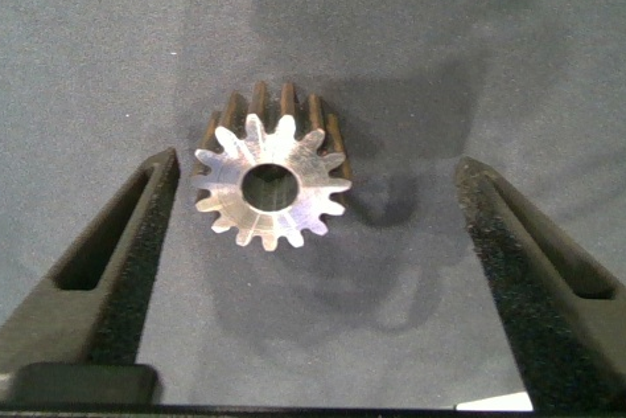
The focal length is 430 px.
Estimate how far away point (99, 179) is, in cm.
14.3
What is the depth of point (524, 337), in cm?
8.7
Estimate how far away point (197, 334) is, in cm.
18.3
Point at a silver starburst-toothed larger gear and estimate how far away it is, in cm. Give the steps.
Location: (268, 180)
Endpoints: (191, 178), (344, 154)
Size in the image = √((344 - 191)² + (178 - 154)²) = 155 px
Physical size ≈ 4.0 cm
Distance from the camera = focal length · physical size / size in the image = 430 · 4.0 / 155 = 11.1 cm
